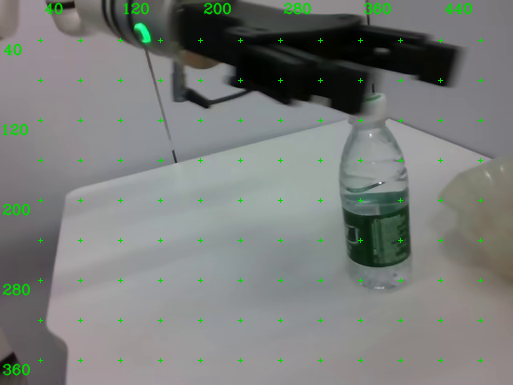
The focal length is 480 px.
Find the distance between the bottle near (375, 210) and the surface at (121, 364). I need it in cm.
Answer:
25.6 cm.
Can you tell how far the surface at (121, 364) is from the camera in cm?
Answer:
42.1 cm.
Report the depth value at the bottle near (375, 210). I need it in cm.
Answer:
42.0 cm.
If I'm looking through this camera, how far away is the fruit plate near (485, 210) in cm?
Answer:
51.7 cm.
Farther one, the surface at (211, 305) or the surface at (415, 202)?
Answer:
The surface at (415, 202).
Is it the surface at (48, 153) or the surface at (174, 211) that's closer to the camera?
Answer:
The surface at (174, 211).
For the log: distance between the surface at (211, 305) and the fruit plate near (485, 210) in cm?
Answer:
30.1 cm.
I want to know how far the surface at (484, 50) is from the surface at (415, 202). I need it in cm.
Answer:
22.6 cm.
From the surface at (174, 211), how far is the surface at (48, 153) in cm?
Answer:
28.9 cm.
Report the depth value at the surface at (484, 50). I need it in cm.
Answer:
64.4 cm.
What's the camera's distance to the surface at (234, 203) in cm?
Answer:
68.5 cm.
